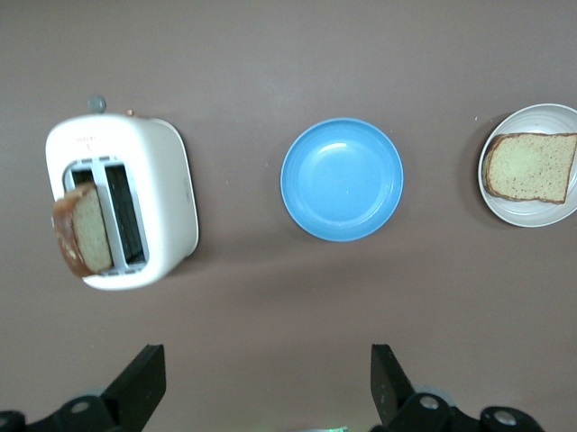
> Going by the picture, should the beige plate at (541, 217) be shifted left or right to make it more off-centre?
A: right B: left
A
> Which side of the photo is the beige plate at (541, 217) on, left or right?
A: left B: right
B
